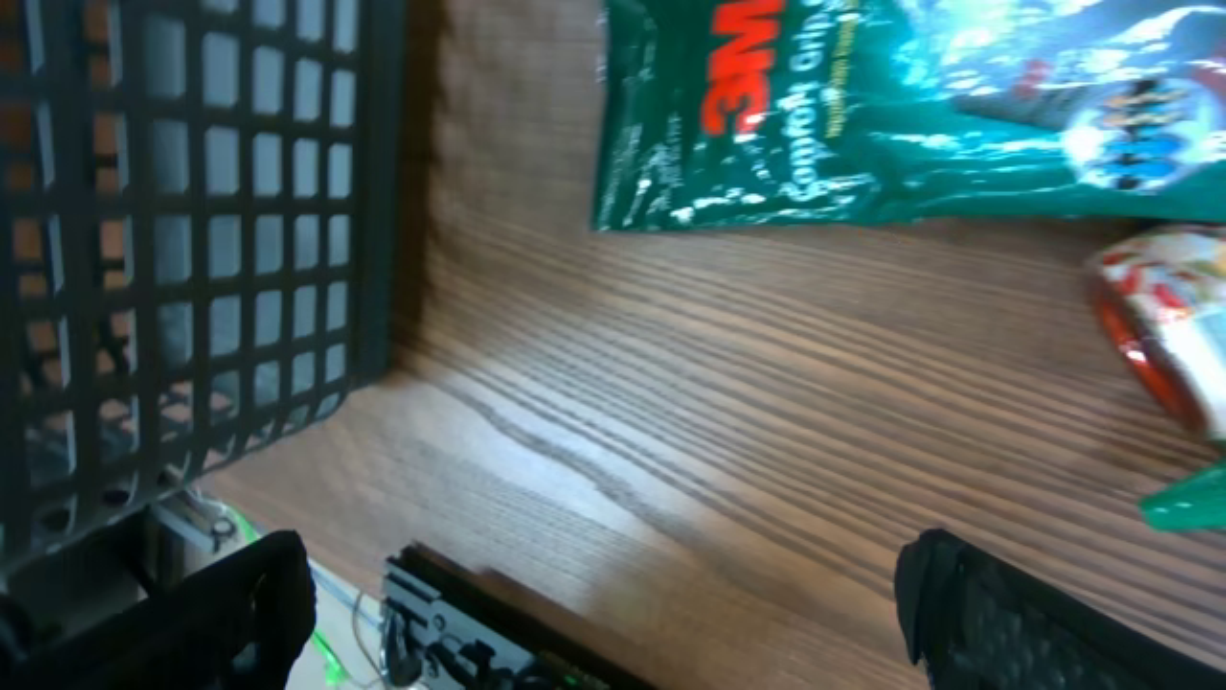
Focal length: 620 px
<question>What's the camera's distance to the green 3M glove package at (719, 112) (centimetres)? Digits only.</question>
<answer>26.2</answer>
